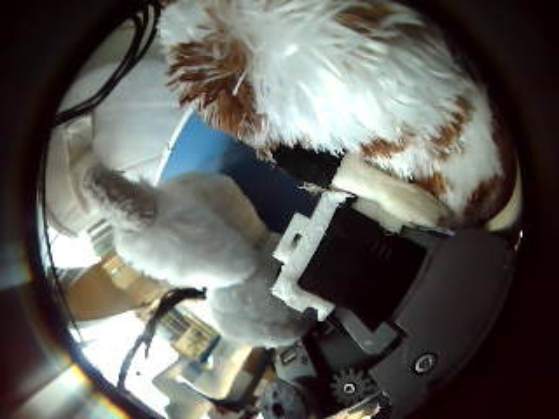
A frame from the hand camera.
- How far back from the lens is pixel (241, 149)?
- 9 centimeters
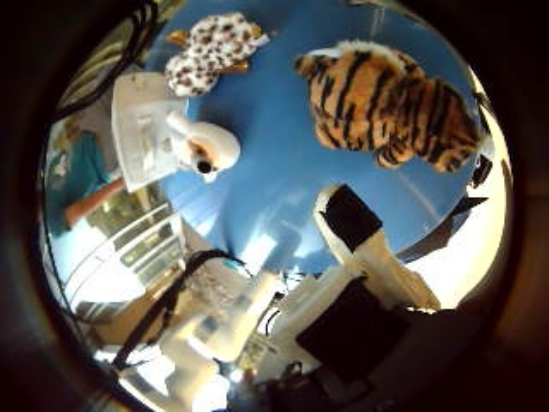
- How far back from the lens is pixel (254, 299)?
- 33 centimeters
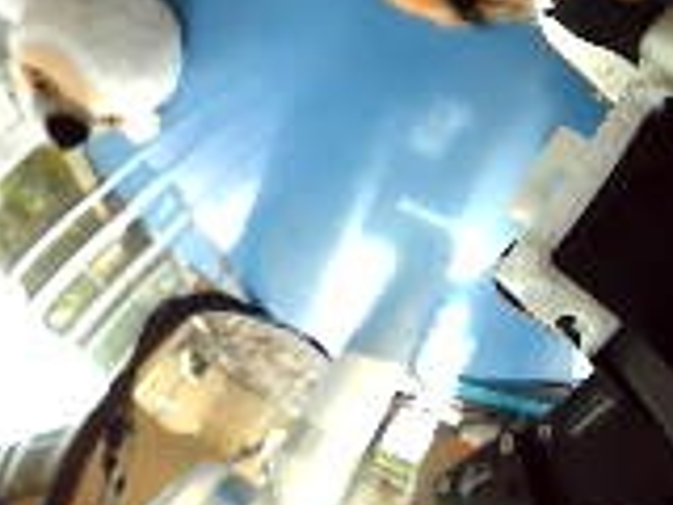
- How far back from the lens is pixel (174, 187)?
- 29 centimeters
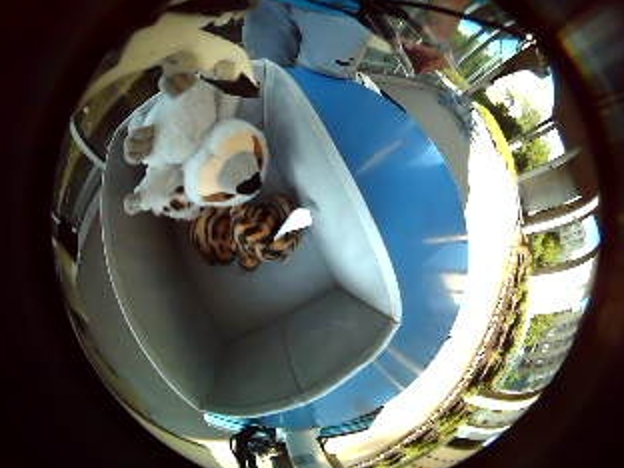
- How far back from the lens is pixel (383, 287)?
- 12 centimeters
